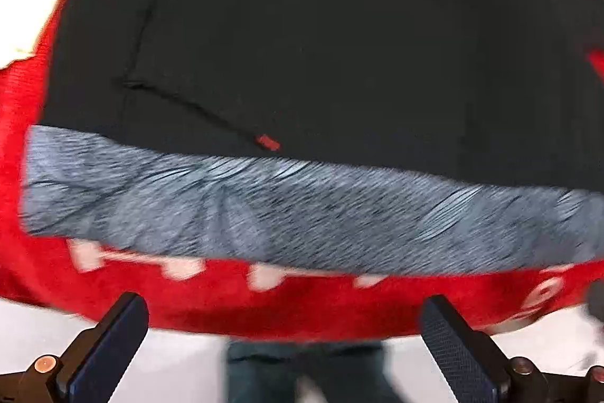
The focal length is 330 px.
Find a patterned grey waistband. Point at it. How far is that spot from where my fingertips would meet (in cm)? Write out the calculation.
Where the fingertips would meet: pixel (281, 284), depth ≈ 13.1 cm
Patterned grey waistband: pixel (289, 213), depth ≈ 11.1 cm
Ahead = object depth − fingertip depth = 11.1 − 13.1 = -2.0 cm
Right of the fingertips ≈ 0.3 cm
Down from the fingertips ≈ -3.0 cm
Straight-line distance = √(ahead² + right² + down²) = √((-2.0)² + 0.3² + (-3.0)²) = 3.6 cm
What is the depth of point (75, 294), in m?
0.139
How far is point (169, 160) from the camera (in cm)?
10.8
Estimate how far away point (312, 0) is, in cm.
10.9
